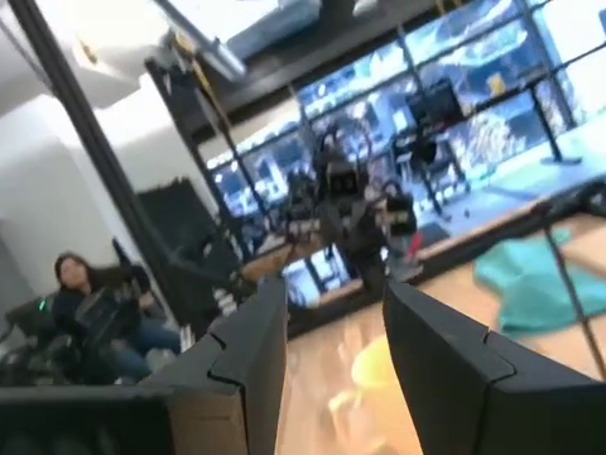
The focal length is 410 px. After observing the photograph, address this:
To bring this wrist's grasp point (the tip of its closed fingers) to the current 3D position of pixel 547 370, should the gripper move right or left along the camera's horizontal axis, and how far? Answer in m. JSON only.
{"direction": "right", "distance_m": 0.027}

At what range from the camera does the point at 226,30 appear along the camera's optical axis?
3.66 metres

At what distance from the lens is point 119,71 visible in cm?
372.8

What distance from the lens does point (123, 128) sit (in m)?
4.22

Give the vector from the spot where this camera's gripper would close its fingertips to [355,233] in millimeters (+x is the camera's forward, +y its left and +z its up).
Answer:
(476, -63, 11)

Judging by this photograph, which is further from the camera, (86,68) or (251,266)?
(86,68)

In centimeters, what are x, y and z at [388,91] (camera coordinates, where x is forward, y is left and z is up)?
(419.1, -86.8, 138.3)

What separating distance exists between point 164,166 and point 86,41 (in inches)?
54.31

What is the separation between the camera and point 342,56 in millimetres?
4125

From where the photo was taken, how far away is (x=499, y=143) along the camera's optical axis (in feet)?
14.05

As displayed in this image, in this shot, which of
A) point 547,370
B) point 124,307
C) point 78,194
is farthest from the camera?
point 78,194

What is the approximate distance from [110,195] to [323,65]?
3819 millimetres

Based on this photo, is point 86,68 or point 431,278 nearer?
point 431,278

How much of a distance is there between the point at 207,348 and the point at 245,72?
4446mm

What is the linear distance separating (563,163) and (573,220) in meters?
4.01

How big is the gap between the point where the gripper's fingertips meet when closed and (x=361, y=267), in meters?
0.66

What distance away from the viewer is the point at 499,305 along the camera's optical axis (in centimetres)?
54.6

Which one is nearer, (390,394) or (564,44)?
(390,394)

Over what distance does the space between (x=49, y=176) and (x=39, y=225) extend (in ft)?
1.65

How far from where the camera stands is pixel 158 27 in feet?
11.08

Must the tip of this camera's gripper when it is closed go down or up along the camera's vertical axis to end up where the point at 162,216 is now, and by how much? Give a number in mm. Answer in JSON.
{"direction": "up", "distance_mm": 109}

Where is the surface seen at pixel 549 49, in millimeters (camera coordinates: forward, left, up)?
(3960, -2402, 1726)

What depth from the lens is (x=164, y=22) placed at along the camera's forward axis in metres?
3.27

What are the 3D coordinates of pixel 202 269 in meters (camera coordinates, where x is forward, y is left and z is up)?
(0.777, 0.189, -0.080)

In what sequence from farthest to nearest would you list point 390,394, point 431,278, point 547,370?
point 431,278 → point 390,394 → point 547,370

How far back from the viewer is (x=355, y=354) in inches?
23.92

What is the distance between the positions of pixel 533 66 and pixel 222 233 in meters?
3.60
